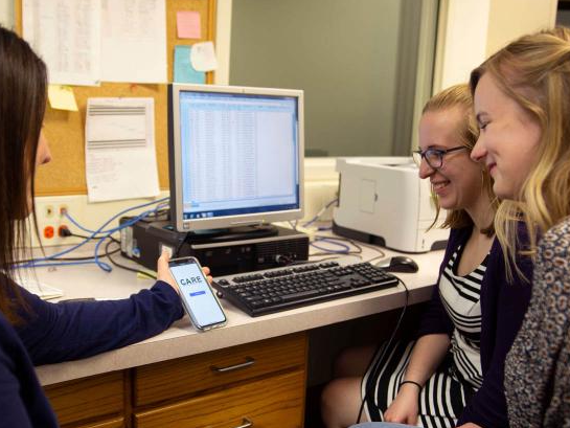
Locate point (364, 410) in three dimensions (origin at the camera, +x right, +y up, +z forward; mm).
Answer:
(183, -454, 1408)

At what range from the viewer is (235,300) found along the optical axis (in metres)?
1.23

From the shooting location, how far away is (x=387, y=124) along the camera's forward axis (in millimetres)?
2855

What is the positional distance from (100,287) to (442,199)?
785 millimetres

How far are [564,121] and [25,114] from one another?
0.71 metres

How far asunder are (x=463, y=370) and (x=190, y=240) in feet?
2.20

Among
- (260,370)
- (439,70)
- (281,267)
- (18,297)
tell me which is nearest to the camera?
(18,297)

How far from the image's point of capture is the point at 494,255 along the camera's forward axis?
1.06 m

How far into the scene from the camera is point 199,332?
1113 millimetres

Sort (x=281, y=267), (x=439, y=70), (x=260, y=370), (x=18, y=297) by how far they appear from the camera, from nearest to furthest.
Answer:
(x=18, y=297), (x=260, y=370), (x=281, y=267), (x=439, y=70)

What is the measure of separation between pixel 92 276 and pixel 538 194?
3.30 ft

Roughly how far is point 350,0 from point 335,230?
1294 millimetres

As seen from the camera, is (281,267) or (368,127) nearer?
(281,267)

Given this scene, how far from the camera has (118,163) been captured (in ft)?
5.80

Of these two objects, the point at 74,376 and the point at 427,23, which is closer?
the point at 74,376

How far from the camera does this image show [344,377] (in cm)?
169

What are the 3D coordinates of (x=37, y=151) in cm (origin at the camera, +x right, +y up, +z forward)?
(-35, 9, 83)

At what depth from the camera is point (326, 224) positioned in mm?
2181

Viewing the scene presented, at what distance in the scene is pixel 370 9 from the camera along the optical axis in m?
2.79

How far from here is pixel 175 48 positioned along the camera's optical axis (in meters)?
1.83

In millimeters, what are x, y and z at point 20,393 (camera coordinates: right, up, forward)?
(-306, -208, 690)

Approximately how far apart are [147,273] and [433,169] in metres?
0.70

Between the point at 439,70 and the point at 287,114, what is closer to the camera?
the point at 287,114
